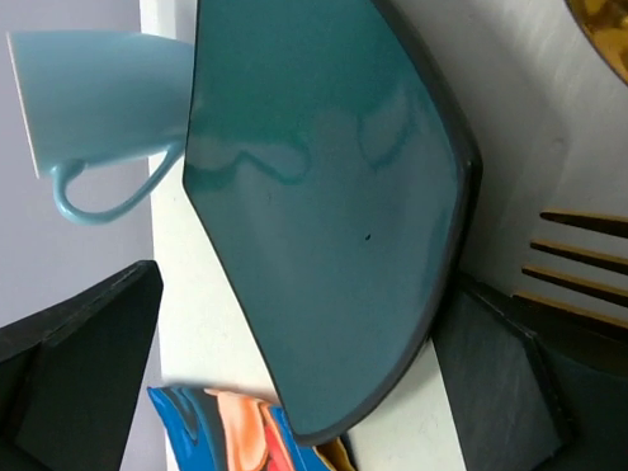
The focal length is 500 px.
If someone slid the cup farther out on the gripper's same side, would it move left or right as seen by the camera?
Left.
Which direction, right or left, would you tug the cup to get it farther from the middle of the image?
Left.
